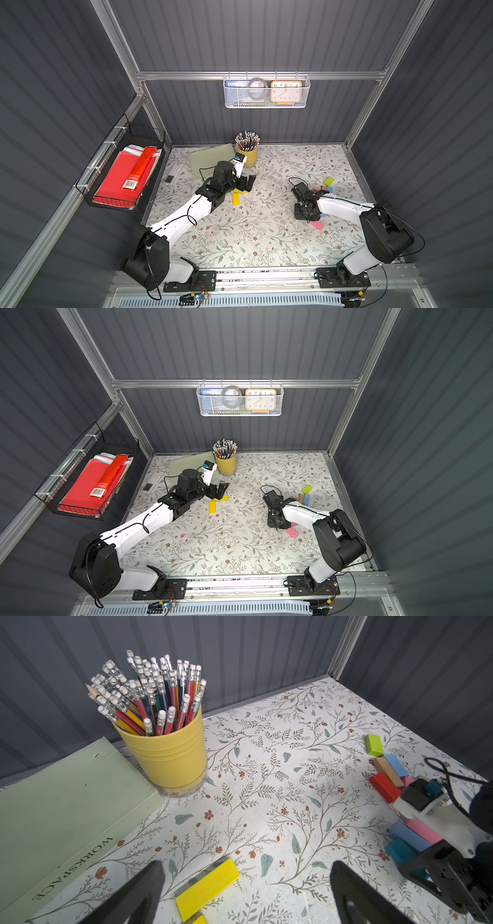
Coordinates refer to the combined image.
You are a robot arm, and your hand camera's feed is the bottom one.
> Checking: how far is the yellow blocks located at 207,887 from my camera right now? Reply in plain English.
I'd estimate 24.9 centimetres.
> Checking: how far is the cup located at 168,760 from my camera right now? Reply in plain English.
I'd estimate 24.4 centimetres.
> Checking: how far is the surface at 179,812 from my camera right now? Reply in plain English.
I'd estimate 32.1 centimetres.
